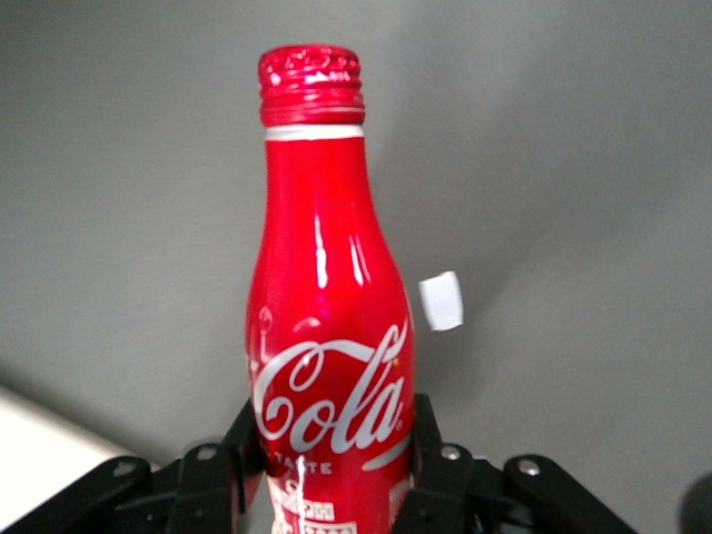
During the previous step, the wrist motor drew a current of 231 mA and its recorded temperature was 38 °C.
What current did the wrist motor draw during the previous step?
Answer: The wrist motor drew a current of 231 mA.
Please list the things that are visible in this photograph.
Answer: A red Coca-Cola bottle, black gripper jaws, a small white piece of material and a grey surface are visible.
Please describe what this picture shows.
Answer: The picture shows a red Coca-Cola bottle with a red cap positioned between two black gripper jaws, against a plain grey surface with a small white piece on it.
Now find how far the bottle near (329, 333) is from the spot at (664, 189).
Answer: around 195 mm
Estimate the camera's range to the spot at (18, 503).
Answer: around 238 mm
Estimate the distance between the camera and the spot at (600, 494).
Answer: around 244 mm
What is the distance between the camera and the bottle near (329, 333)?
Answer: around 103 mm
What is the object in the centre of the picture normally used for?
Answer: Holding a soft drink
